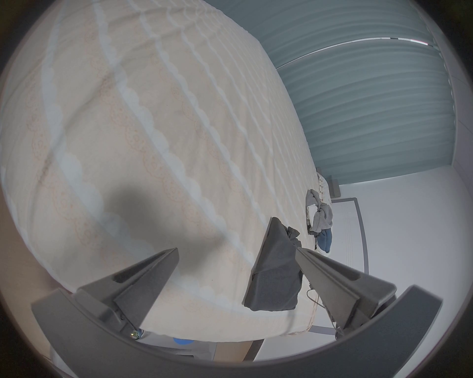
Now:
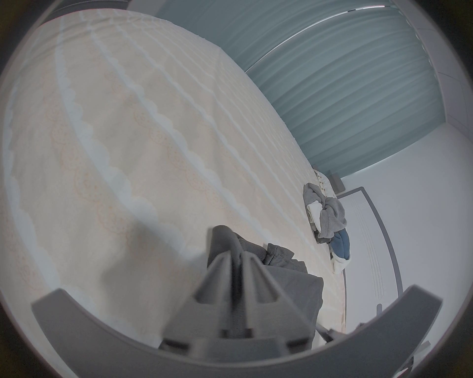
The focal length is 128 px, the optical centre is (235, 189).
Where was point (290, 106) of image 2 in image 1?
[310, 112]
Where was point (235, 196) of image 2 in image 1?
[279, 200]
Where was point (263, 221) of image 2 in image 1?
[287, 214]
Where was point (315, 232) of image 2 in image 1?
[309, 226]
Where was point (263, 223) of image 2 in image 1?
[286, 215]
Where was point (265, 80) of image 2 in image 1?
[292, 82]
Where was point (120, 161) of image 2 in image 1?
[251, 186]
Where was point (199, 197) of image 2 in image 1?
[270, 202]
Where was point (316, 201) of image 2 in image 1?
[314, 205]
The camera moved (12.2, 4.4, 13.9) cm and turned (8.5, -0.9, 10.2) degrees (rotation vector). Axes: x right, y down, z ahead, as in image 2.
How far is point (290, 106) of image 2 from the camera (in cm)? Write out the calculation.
Match in image 1: (310, 112)
Lens distortion: too large to triangulate
Depth by eye ~ 111.9 cm
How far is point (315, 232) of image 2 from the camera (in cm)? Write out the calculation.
Match in image 1: (309, 226)
Lens distortion: too large to triangulate
Depth by eye ~ 38.7 cm
